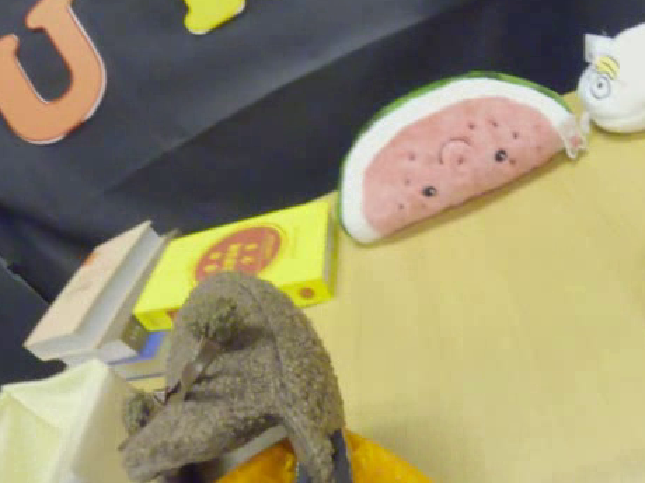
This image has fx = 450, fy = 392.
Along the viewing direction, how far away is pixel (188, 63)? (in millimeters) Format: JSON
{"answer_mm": 721}
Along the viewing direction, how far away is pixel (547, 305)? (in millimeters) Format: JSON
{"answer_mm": 344}
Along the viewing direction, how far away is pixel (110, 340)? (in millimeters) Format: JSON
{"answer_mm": 548}
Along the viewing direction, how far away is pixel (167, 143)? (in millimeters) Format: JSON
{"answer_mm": 814}
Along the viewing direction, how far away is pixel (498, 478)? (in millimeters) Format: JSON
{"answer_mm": 238}
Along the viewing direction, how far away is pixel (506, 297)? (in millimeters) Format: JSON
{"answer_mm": 378}
